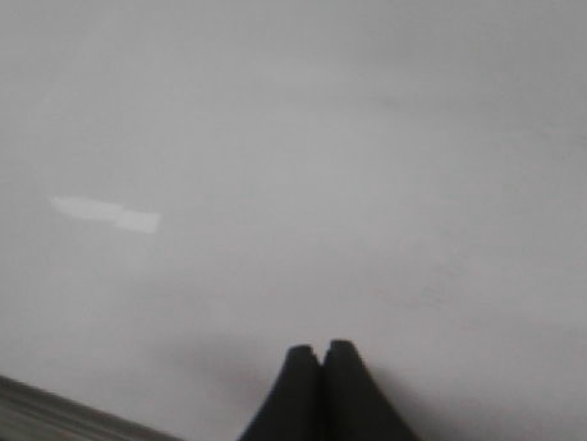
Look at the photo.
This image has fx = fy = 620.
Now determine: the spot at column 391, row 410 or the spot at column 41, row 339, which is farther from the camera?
The spot at column 41, row 339.

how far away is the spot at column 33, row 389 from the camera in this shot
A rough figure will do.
19 cm.

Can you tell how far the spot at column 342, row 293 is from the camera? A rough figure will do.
16 cm.

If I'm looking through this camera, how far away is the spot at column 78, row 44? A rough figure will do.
19 cm.

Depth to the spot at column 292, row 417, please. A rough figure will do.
9 cm.

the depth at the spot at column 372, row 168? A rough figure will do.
16 cm.

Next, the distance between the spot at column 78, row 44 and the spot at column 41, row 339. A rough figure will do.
9 cm.

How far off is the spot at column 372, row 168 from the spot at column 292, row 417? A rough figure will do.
9 cm.

